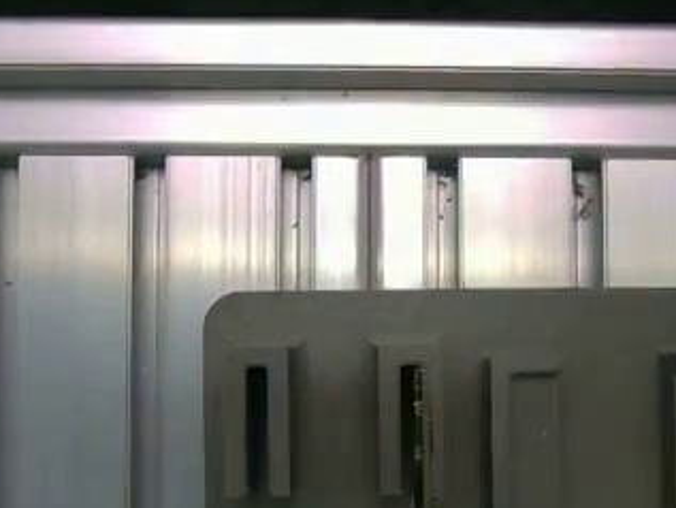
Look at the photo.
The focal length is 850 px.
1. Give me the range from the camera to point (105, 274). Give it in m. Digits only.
0.231
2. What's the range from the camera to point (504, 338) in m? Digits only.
0.219
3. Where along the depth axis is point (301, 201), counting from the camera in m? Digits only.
0.236
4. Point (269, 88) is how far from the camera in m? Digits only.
0.241
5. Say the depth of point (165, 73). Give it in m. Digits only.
0.235
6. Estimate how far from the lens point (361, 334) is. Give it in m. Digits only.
0.220
